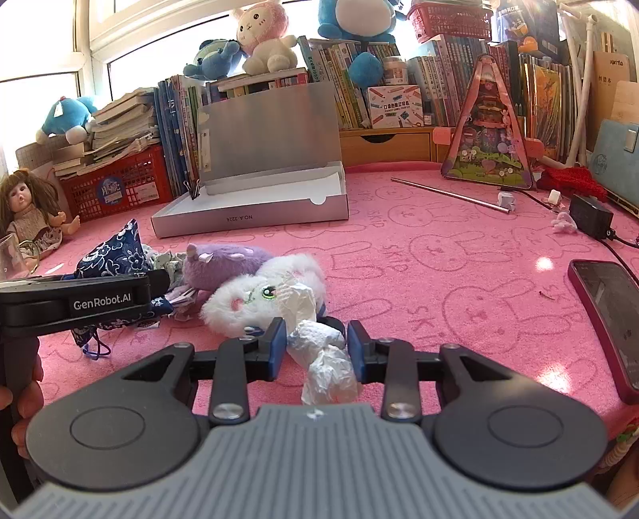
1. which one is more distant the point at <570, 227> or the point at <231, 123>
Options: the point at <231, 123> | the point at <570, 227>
the point at <231, 123>
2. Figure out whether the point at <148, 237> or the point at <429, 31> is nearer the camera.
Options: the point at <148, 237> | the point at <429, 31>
the point at <148, 237>
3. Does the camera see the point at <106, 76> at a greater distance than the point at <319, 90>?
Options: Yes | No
Yes
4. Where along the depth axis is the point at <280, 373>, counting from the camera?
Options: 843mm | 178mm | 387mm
178mm
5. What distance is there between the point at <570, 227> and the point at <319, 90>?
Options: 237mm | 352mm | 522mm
522mm
